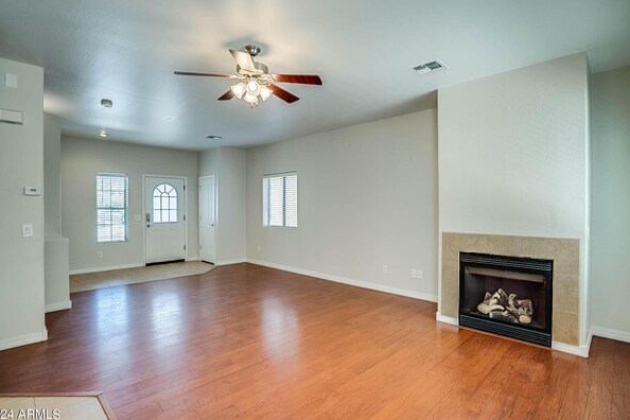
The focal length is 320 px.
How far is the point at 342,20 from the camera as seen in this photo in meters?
2.38

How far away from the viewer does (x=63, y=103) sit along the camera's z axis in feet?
14.3

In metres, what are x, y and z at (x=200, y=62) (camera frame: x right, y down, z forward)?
(-1.08, -1.41, 3.08)

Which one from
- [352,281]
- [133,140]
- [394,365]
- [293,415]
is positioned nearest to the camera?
[293,415]

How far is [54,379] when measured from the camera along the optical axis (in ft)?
8.47

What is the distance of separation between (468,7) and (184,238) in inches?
295

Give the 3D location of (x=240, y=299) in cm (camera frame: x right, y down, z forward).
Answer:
(-109, 131, 473)

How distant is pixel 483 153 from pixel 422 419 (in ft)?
8.68

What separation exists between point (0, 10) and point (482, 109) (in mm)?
4186

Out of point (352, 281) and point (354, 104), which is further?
point (352, 281)

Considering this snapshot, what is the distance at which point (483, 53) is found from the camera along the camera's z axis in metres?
2.86

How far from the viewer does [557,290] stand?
117 inches

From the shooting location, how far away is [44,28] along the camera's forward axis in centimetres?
254

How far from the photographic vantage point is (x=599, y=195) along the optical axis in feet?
10.8

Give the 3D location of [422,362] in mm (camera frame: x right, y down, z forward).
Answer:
(943, 1329, 2791)

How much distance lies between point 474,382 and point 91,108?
5.55m

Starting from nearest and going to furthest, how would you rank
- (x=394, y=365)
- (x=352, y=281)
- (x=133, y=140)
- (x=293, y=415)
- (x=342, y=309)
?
(x=293, y=415), (x=394, y=365), (x=342, y=309), (x=352, y=281), (x=133, y=140)

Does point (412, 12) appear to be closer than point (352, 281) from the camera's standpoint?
Yes

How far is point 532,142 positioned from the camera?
10.2ft

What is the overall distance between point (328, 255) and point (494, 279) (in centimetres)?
303

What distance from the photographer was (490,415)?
6.77 feet

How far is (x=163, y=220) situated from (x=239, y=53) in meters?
6.19

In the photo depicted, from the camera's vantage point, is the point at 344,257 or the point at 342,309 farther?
the point at 344,257
